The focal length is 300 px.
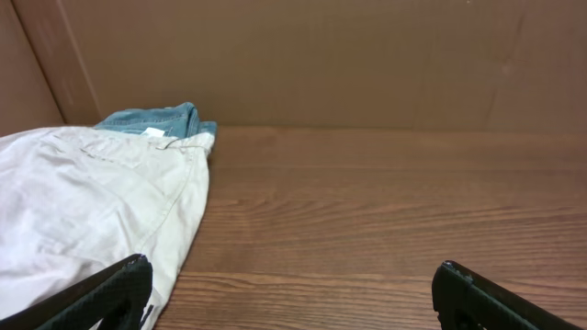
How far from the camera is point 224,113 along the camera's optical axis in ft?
2.06

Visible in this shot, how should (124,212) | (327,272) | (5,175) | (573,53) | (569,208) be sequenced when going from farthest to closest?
(573,53)
(569,208)
(5,175)
(124,212)
(327,272)

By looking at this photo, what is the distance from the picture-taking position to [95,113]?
0.66m

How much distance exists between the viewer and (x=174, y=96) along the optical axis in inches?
24.33

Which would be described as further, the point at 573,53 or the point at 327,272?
the point at 573,53

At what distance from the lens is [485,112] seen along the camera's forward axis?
0.59 m

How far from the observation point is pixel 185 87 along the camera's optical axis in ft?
1.99

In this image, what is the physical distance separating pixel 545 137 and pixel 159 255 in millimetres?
713

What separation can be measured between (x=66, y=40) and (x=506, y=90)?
86.1 centimetres

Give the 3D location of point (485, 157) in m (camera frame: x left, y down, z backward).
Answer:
(-0.334, -0.013, -0.514)

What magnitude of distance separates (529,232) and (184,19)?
0.62m

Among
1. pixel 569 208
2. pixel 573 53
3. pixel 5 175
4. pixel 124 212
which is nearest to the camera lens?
pixel 124 212

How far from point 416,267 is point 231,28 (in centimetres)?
48.9

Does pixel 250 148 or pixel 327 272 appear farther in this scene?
pixel 250 148

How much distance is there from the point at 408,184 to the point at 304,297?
250 mm

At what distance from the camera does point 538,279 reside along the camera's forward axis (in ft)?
0.97

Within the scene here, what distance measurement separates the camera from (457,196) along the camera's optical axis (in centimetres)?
41.9

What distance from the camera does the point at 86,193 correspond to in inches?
13.94

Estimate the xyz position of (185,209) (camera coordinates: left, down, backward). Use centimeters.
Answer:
(13.3, 5.4, -36.6)

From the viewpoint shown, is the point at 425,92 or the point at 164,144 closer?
the point at 164,144

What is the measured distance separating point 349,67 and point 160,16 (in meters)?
0.36

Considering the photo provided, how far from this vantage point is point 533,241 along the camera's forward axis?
34.2 cm

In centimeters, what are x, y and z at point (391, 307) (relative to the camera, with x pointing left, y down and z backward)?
(-9.0, 13.1, -27.2)
